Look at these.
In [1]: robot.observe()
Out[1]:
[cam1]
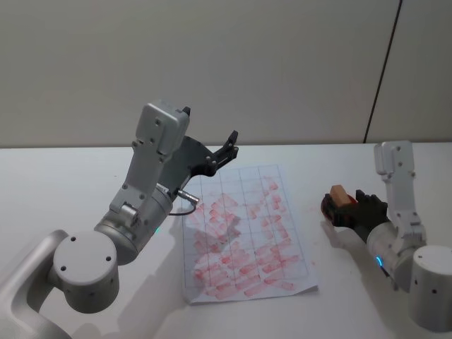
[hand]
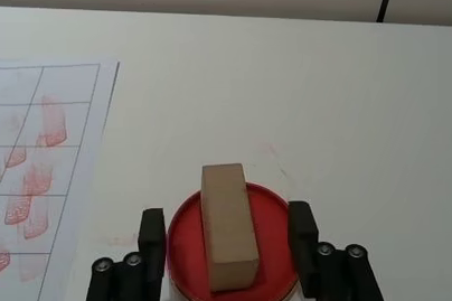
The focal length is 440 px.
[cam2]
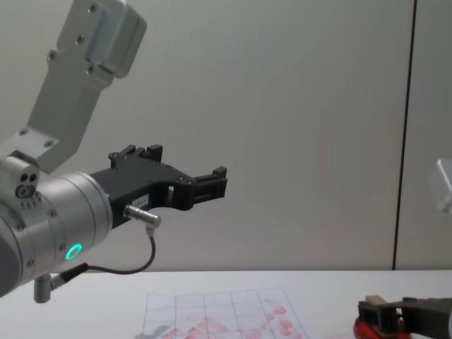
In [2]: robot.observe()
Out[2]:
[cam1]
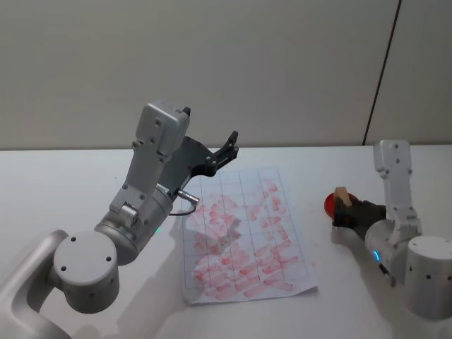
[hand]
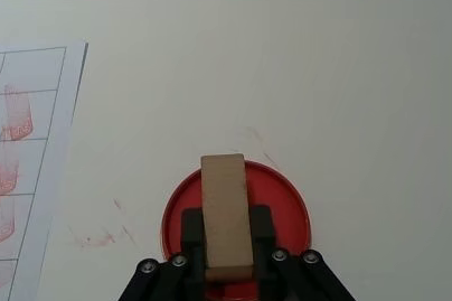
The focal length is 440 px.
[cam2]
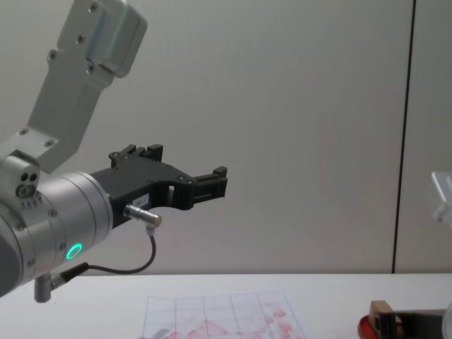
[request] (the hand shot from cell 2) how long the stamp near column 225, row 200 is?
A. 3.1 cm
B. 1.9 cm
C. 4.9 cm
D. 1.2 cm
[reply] C
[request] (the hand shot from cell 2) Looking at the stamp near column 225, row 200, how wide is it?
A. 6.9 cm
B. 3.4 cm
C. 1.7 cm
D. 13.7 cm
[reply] C
